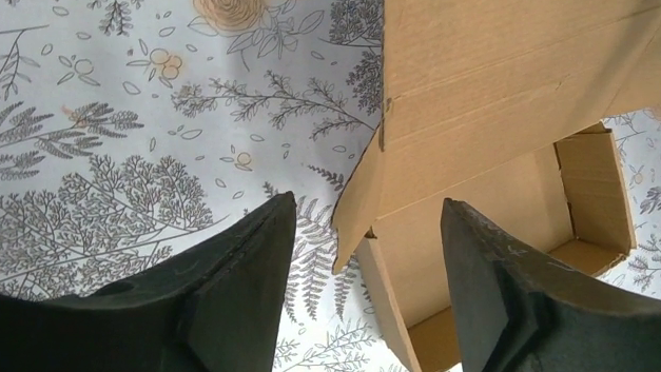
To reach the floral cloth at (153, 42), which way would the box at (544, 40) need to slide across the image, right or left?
left
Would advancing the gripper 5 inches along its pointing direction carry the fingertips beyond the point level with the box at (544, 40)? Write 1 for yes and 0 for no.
1
